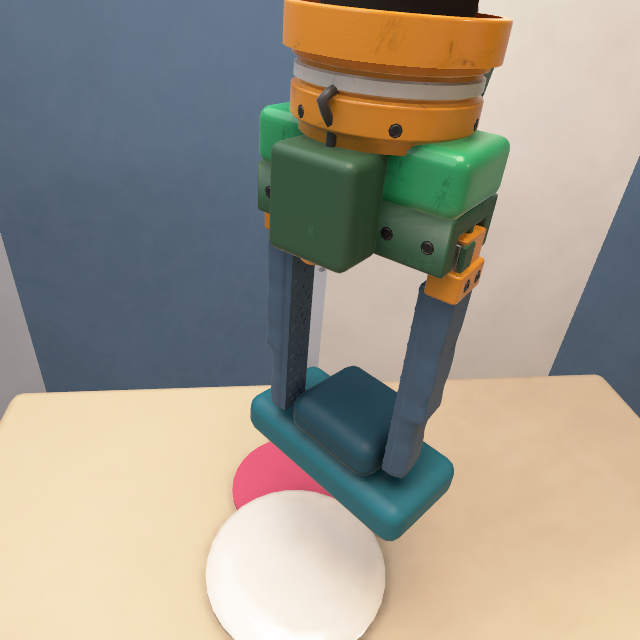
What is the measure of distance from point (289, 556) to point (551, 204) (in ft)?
2.958

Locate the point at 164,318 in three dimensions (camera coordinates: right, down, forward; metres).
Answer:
(-0.312, -0.003, 1.030)

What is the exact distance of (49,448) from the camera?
16.34 inches

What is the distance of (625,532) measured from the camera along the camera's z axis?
390 mm

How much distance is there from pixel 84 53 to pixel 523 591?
0.860 meters

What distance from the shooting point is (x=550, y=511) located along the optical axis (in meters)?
0.401

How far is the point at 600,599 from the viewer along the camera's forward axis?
344mm

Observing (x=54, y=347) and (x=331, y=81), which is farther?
(x=54, y=347)

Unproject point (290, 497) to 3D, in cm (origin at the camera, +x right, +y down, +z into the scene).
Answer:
(-2.2, 13.3, 38.4)

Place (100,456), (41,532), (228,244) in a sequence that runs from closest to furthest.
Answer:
(41,532)
(100,456)
(228,244)

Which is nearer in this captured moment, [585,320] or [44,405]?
[44,405]

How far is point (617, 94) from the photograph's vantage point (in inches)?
35.53

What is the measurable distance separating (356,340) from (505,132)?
50.2 cm

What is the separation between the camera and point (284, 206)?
0.540 feet

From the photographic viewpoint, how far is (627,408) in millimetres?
511

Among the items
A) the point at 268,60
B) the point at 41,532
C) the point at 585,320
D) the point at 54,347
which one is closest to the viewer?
the point at 41,532

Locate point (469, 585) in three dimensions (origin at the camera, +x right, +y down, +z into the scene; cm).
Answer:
(10.1, 17.9, 34.6)

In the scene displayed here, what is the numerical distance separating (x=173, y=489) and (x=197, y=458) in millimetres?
33

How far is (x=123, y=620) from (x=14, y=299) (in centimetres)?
82.4

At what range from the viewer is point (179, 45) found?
2.525 ft

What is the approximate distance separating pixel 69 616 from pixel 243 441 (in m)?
0.171

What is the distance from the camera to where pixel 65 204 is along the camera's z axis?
2.878 ft

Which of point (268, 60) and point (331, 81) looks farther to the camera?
point (268, 60)
